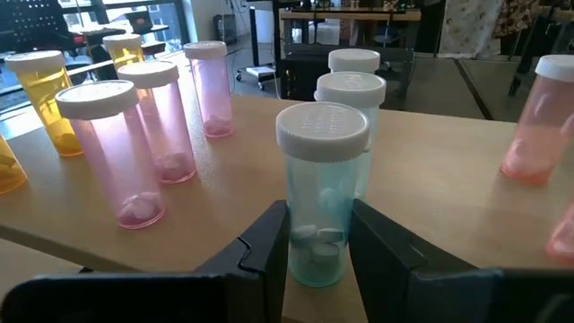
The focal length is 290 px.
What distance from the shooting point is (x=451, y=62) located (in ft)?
14.239

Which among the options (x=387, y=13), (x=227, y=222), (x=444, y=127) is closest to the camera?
(x=227, y=222)

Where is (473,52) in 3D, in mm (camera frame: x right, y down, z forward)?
(2656, -1604, 4226)

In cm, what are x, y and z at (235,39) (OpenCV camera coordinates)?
(-107.4, -230.7, 544.4)

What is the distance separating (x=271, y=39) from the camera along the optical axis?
4.071 meters

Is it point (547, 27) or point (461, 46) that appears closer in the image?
point (547, 27)

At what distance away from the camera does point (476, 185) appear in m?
0.156

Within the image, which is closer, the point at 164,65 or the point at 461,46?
the point at 164,65

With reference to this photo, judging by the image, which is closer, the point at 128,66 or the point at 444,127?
the point at 128,66

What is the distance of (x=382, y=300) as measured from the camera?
0.073 meters

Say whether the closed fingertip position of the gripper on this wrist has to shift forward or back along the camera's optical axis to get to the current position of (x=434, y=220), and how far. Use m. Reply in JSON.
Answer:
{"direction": "forward", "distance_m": 0.025}

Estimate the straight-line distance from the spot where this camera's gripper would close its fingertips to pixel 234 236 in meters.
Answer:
0.043

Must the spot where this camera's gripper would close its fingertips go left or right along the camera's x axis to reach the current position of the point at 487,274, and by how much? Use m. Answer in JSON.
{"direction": "right", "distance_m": 0.017}

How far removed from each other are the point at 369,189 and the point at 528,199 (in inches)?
3.09

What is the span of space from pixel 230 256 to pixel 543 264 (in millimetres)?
122

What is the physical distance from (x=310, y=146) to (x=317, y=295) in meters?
0.058

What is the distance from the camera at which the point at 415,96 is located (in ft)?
10.501

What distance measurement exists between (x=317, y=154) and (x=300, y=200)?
0.84 inches

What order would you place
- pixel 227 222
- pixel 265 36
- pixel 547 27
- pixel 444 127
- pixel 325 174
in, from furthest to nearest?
1. pixel 265 36
2. pixel 547 27
3. pixel 444 127
4. pixel 227 222
5. pixel 325 174

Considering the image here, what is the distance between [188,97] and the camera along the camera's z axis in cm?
29.4

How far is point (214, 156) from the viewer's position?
189 millimetres

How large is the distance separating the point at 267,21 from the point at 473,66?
9.648 feet

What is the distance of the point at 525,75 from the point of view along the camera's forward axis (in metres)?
3.073

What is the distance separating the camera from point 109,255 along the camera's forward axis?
0.120 m

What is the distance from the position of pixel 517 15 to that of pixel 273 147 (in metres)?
4.461

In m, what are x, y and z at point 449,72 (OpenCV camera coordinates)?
(2.139, -1.222, 3.939)

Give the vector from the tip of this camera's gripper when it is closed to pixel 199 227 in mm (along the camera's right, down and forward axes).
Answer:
(-53, 11, 24)
